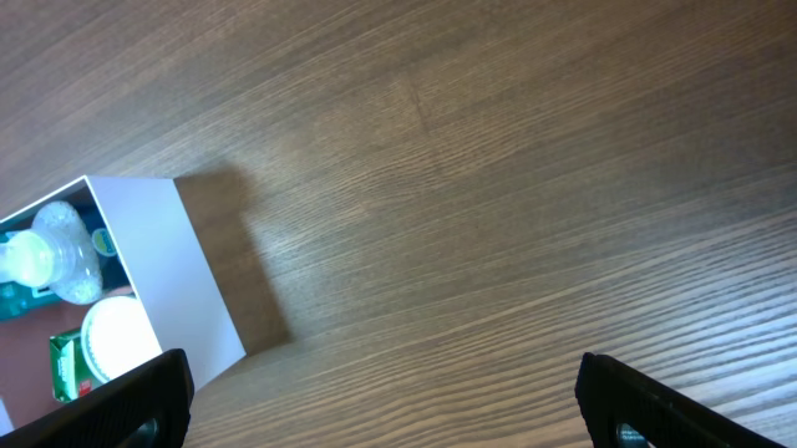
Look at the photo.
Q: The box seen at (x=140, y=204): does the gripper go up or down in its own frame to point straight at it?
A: down
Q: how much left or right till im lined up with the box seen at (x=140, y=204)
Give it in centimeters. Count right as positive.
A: -22.2
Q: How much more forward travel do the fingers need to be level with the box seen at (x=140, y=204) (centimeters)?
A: 24.8
